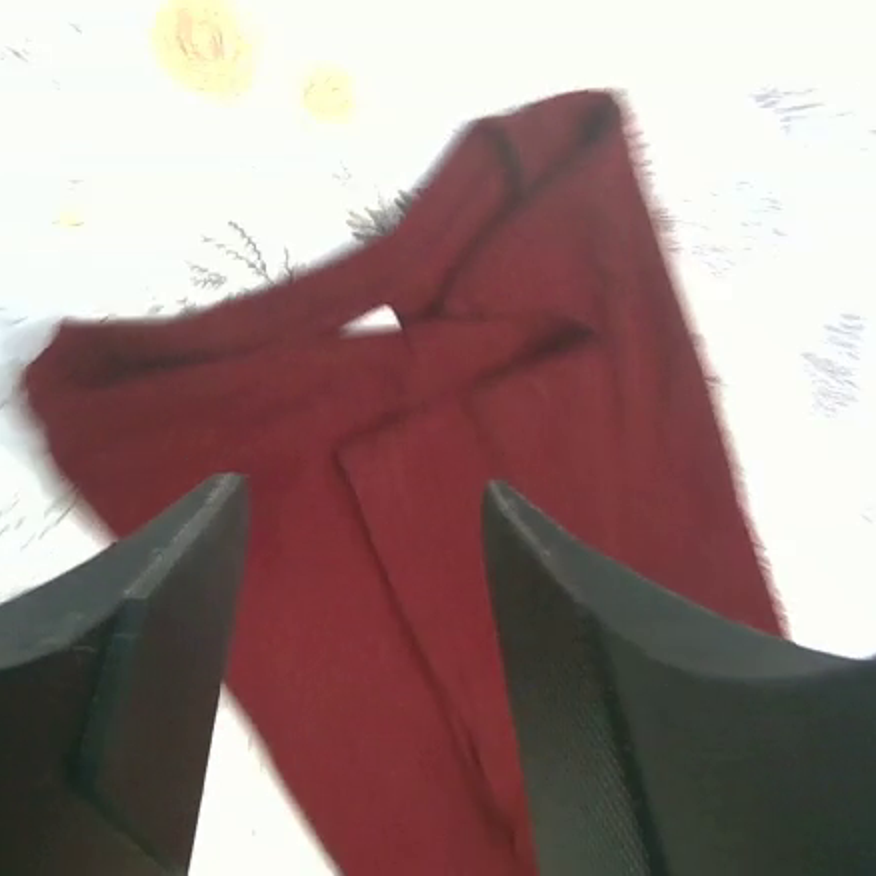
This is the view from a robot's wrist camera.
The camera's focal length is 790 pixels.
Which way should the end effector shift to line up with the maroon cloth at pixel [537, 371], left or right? right
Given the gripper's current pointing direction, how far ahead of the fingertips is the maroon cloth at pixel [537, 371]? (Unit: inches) approximately 4.6 inches
